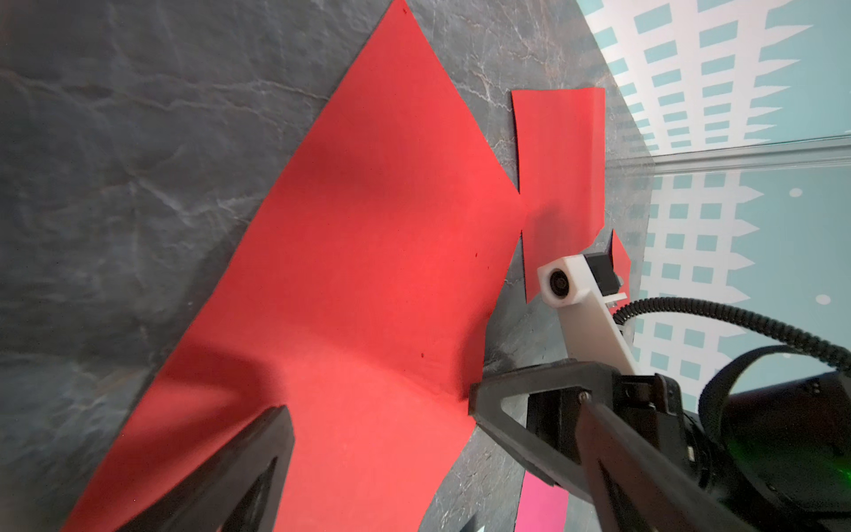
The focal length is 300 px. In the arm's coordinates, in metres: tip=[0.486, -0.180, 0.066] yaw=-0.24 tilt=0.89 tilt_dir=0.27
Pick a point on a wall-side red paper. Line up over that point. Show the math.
Wall-side red paper: at (338, 326)
Going straight down, the gripper lands at: (351, 379)
Offset right in the picture ≈ -0.006 m
Offset up in the picture ≈ 0.023 m
Picture right, in the arm's axes = (cos(yaw), sin(yaw)) = (cos(-0.24), sin(-0.24)) = (0.971, -0.238)
Picture up, in the arm's axes = (-sin(yaw), cos(yaw)) = (0.238, 0.971)
Move = offset right × picture right + offset up × picture up = -0.006 × (0.971, -0.238) + 0.023 × (0.238, 0.971) = (0.000, 0.024) m
New position = tip + move = (0.486, -0.180) + (0.000, 0.024) = (0.486, -0.156) m
Length of the move = √(0.000² + 0.024²) = 0.024 m
Lined up to begin with (within 0.02 m)? 0.024 ≥ 0.02, so no
